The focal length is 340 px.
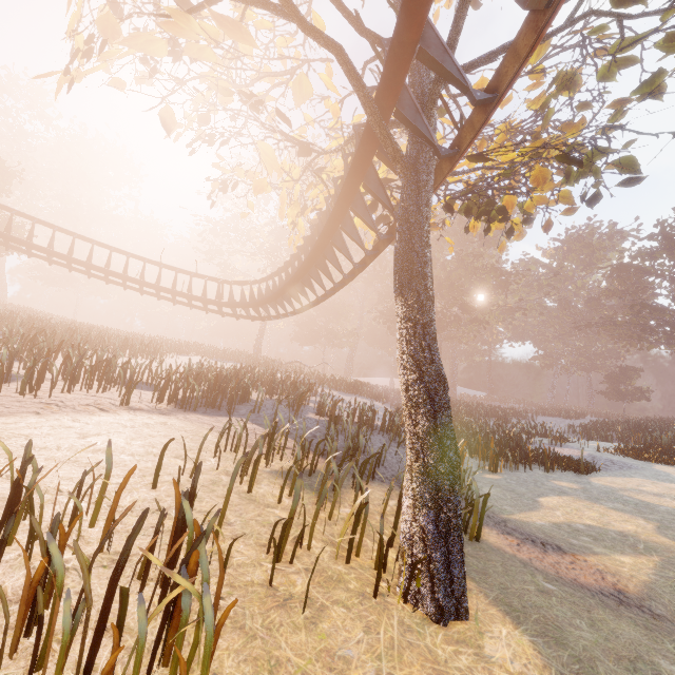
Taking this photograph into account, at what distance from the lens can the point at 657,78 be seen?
6316 mm

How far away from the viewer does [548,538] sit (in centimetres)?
704

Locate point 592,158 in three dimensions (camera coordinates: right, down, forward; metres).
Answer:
(6.07, -4.26, 8.04)

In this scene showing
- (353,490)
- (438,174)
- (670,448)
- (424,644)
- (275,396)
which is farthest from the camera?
(670,448)

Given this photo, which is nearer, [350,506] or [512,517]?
[350,506]

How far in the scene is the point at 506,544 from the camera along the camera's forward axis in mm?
6344

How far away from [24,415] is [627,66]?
15015 millimetres

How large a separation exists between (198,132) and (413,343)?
1007 centimetres

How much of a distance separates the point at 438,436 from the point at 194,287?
75772mm

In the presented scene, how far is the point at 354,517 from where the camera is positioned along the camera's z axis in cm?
452

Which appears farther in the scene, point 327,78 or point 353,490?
point 327,78

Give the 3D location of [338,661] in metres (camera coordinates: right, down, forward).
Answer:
(0.00, 2.95, 3.07)

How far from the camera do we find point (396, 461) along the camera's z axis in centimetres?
1039

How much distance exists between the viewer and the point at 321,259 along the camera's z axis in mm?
11312

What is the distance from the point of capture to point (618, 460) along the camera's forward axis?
1675cm

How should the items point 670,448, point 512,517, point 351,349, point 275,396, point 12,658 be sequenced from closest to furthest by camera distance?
point 12,658 → point 512,517 → point 275,396 → point 670,448 → point 351,349

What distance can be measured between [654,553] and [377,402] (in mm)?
21591

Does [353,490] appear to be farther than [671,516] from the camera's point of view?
No

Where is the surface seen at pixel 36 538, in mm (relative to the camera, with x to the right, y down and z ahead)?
(-3273, 2184, 3668)

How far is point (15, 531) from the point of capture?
3506mm

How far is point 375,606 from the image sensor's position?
12.8 ft

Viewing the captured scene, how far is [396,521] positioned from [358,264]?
6.64m

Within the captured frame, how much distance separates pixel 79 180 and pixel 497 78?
63.4m
